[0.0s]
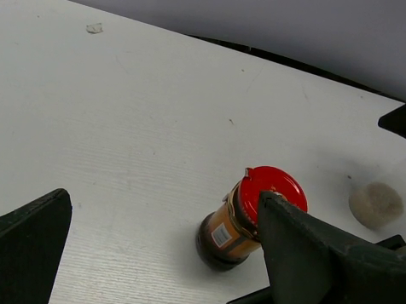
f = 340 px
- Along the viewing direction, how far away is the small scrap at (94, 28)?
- around 53.3 cm
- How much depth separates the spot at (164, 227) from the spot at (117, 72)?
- around 10.4 cm
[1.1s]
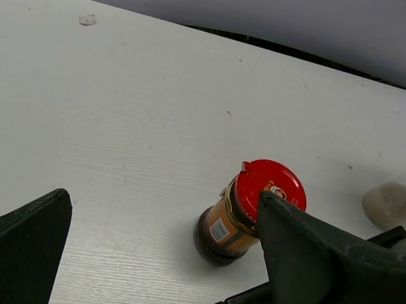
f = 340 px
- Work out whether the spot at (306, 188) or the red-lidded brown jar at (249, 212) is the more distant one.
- the spot at (306, 188)
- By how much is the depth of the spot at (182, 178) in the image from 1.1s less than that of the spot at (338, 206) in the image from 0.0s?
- 7.5 cm
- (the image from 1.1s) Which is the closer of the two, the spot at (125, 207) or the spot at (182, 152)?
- the spot at (125, 207)
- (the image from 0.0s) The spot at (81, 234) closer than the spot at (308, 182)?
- yep
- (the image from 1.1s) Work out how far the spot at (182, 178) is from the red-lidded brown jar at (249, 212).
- around 16.2 cm
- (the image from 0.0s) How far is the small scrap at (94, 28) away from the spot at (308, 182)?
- around 41.4 cm
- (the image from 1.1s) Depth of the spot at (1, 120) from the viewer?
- around 38.9 cm
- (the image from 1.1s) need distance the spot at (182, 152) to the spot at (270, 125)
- around 15.7 cm
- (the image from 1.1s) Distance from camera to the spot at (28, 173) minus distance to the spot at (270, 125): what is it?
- around -16.0 cm
